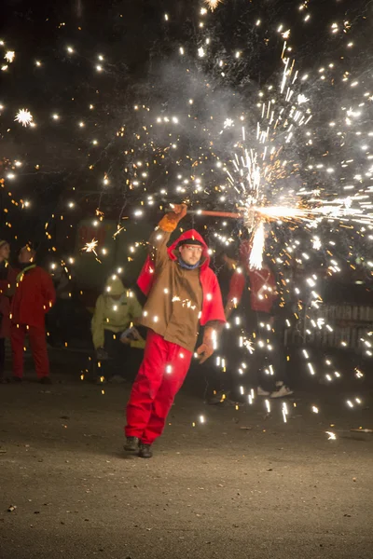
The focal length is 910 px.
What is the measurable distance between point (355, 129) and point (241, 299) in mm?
4374

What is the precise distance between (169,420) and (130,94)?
7.31 m

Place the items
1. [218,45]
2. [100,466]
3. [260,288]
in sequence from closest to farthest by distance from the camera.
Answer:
1. [100,466]
2. [260,288]
3. [218,45]

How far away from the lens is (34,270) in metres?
11.9

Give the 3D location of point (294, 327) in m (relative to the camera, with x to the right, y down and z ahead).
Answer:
(1.74, 0.78, 14.75)

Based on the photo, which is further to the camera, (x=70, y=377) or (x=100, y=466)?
(x=70, y=377)

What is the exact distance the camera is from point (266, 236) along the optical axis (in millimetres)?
12141

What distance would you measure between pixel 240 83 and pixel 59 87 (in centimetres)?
438

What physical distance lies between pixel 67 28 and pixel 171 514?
40.2ft

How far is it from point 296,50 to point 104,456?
904cm

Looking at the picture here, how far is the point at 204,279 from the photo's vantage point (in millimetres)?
7941

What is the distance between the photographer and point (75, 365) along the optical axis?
14539 millimetres

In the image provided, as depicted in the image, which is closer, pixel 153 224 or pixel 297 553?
pixel 297 553

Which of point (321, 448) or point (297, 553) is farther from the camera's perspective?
point (321, 448)

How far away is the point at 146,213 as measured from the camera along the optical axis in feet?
57.3

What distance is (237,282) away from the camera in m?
11.0

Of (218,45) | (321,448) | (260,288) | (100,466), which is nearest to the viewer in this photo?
(100,466)

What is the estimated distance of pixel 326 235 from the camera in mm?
16047

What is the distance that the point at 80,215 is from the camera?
58.4ft

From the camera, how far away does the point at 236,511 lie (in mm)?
5570

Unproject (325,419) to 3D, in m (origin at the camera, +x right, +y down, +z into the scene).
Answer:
(1.52, 1.53, 9.92)

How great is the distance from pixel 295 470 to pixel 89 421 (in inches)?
109

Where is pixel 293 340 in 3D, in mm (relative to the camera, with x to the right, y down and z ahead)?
(1775, 1016, 15180)
